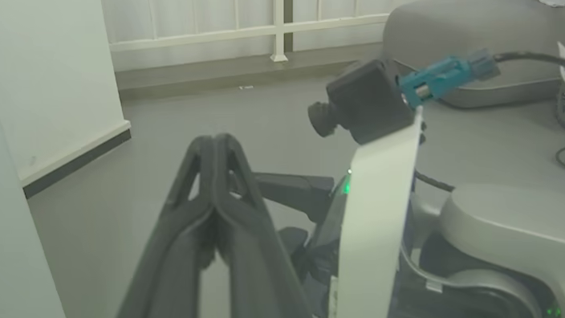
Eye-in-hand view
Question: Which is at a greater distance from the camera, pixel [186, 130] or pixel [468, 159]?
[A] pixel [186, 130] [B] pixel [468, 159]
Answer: A

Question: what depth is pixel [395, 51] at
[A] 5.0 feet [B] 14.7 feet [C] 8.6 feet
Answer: A

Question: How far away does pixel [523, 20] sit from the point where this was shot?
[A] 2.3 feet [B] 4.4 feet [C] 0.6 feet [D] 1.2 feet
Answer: B

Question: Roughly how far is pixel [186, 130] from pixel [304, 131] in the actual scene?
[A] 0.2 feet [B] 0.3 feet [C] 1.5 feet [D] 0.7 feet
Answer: C

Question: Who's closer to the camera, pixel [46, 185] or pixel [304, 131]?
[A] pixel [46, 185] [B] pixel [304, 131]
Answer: A

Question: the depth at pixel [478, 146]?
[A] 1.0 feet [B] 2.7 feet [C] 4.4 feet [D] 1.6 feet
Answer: C

